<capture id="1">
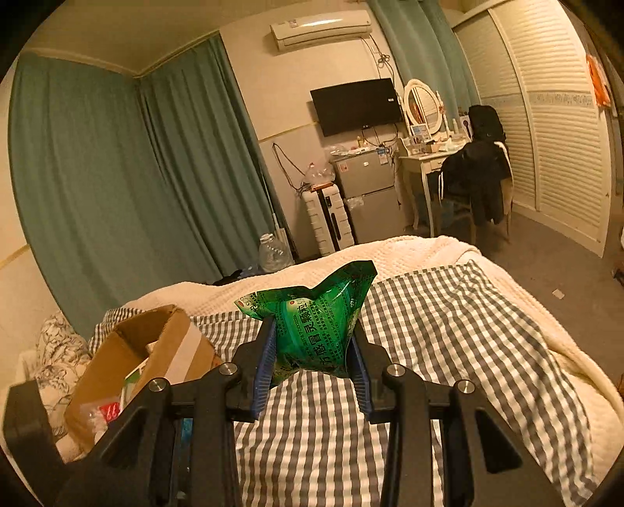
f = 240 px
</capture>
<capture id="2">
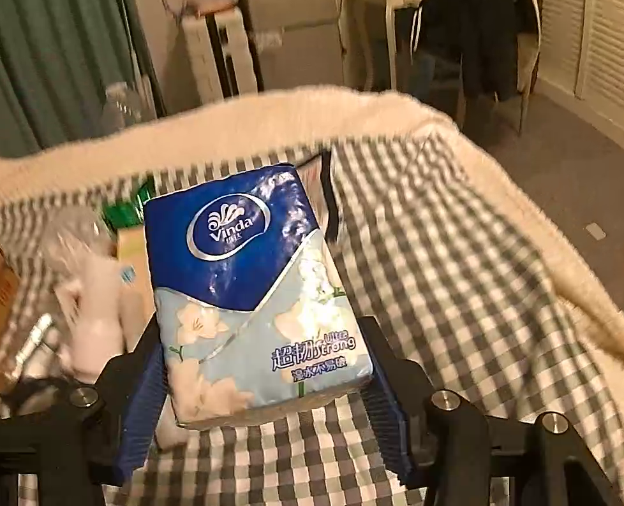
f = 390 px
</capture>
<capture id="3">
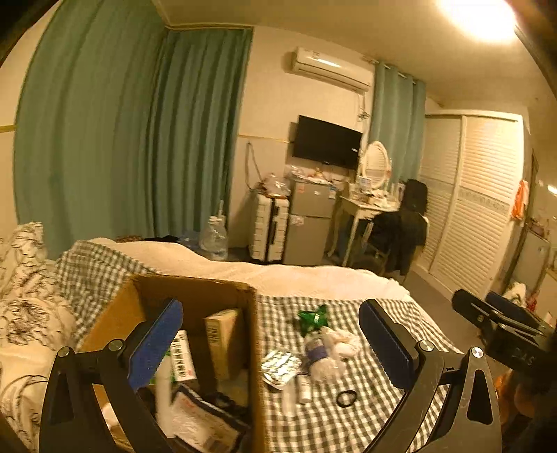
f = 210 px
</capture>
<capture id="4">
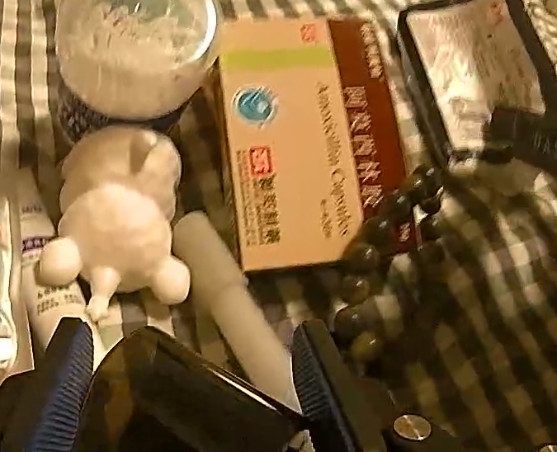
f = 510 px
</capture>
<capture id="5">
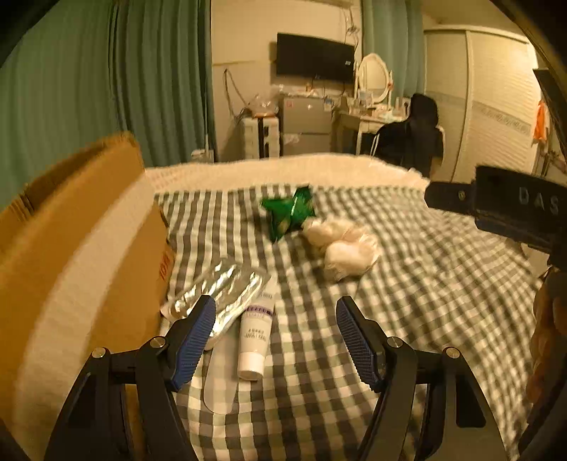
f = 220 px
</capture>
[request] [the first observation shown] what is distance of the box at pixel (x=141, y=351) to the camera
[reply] ~39.4 centimetres.
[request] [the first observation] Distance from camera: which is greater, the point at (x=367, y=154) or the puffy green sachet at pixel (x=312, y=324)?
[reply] The point at (x=367, y=154).
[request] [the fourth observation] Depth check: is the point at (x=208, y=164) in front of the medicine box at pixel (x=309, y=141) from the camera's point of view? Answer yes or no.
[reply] No.
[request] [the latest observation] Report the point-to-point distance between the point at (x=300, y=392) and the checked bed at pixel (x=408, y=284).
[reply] ~16.2 centimetres.
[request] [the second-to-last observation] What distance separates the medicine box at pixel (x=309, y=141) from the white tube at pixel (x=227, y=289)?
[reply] ~6.6 centimetres.
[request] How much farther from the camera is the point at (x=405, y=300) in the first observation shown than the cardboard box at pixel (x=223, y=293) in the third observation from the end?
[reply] 5.8 centimetres.
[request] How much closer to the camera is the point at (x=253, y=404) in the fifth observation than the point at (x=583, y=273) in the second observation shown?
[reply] 17.2 centimetres.
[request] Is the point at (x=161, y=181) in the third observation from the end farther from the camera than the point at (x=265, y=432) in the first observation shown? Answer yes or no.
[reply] Yes.
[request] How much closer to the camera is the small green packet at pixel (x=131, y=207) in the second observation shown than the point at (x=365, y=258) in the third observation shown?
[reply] 182.5 centimetres.
